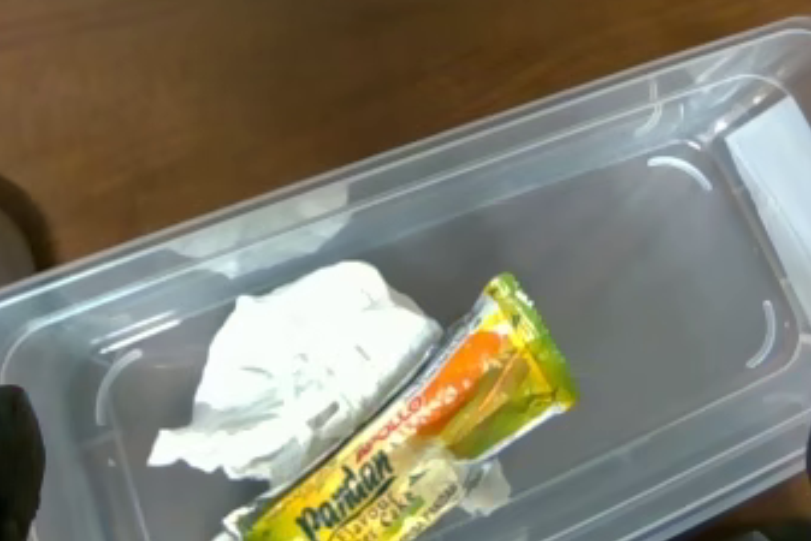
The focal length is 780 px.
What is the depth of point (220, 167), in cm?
34.1
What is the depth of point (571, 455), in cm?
31.8
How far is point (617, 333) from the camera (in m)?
0.34
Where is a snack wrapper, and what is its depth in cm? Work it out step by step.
Location: (494, 385)
Edges: (379, 416), (461, 498)
Size in pixels = √((461 - 379)² + (498 - 416)²) = 116 px
True size ≈ 4.3 cm
Distance = focal length × true size / size in pixels = 780 × 4.3 / 116 = 28.9 cm
